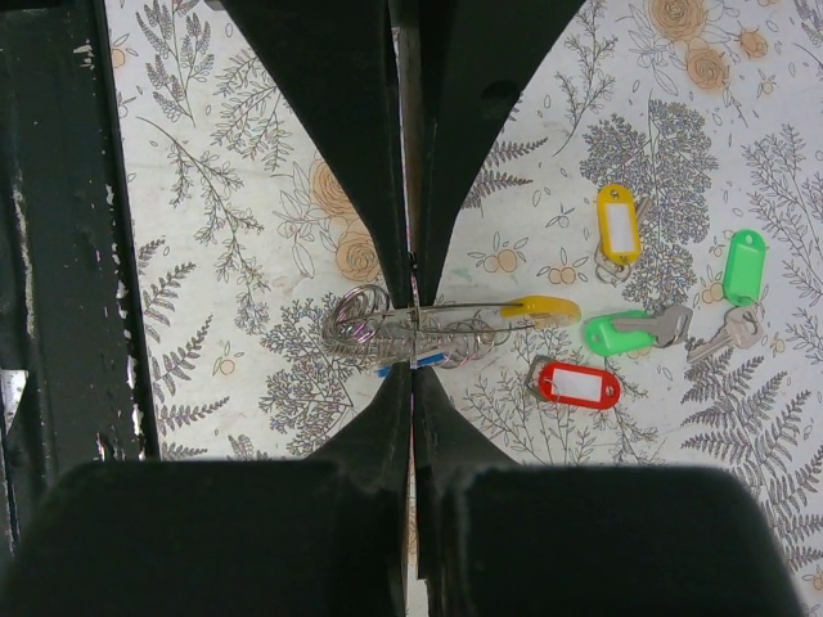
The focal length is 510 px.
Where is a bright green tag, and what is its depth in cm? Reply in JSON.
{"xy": [747, 247], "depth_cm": 30.1}
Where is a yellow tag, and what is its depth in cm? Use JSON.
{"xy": [615, 202], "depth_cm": 29.1}
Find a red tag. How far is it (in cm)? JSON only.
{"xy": [584, 386], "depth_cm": 27.9}
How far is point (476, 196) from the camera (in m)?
0.284
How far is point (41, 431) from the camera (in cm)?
24.2
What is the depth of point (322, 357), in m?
0.264
